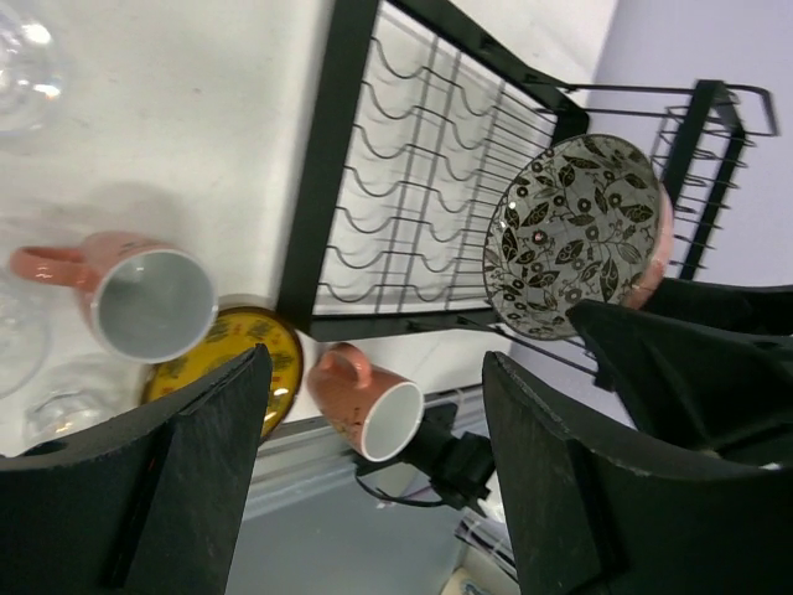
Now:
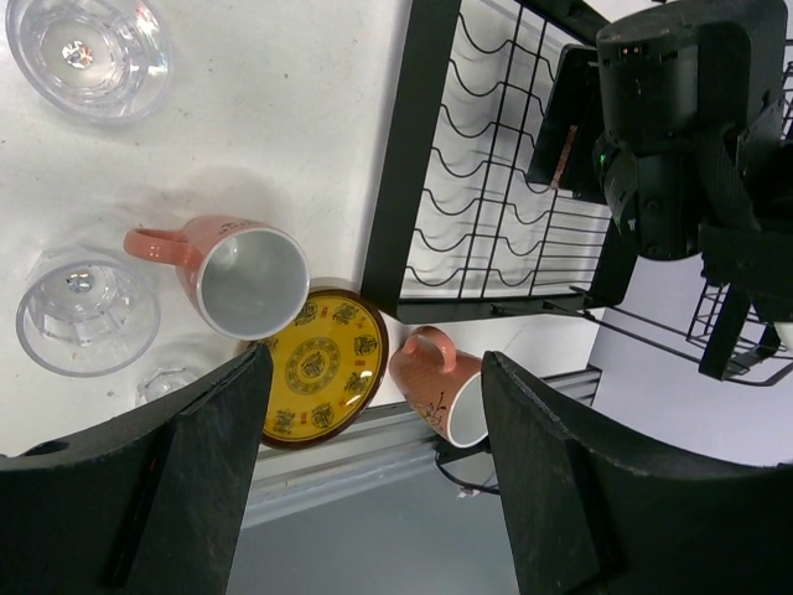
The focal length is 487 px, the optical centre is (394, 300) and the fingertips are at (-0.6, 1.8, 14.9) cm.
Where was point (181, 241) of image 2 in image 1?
[75, 262]
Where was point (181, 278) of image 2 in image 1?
[75, 300]
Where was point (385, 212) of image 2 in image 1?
[300, 230]
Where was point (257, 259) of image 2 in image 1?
[160, 281]
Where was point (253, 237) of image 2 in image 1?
[156, 258]
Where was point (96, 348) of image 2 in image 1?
out of view
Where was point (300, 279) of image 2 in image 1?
[207, 302]
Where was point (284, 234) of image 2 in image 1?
[190, 256]
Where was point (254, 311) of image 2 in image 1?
[157, 334]
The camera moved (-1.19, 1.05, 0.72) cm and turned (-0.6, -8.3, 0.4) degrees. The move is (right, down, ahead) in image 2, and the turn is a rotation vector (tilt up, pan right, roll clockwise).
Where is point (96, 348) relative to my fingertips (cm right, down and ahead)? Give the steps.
Same point in image 1: out of view, so can't triangulate
Estimated depth ≈ 28.9 cm
Right of the camera ≈ -18.0 cm
Down from the camera ≈ 2.9 cm
From the fingertips = (right, down, depth) − fingertips = (-18.0, 2.9, 28.9) − (-0.6, 1.8, 14.9) = (-17.4, 1.1, 14.0) cm
Between the fingers? no
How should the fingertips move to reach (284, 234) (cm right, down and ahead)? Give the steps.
Same point in image 1: (190, 256)
Lens distortion: small
With the camera's turn undone = (190, 256) rotated by (0.6, 8.3, -0.4) degrees = (268, 254)
Shift in y = 254 − 234 = 20 px
Pixels from centre = 254 − 300 = -46 px
Depth = (focal length × move down − pixels from centre × move ahead) ÷ shift = (487 × 1.05 − (-46) × 0.72) ÷ 20 = (511.35 − (-33.12)) ÷ 20 = 544.47 ÷ 20 = 27.2 cm
Right of the camera = (x − centre x) × depth ÷ focal length = (284 − 394) × 27.2 ÷ 487 = -6.1 cm
Down from the camera = (y − centre y) × depth ÷ focal length = (234 − 300) × 27.2 ÷ 487 = -3.7 cm
From the fingertips = (right, down, depth) − fingertips = (-6.1, -3.7, 27.2) − (-0.6, 1.8, 14.9) = (-5.5, -5.5, 12.3) cm
Between the fingers? no
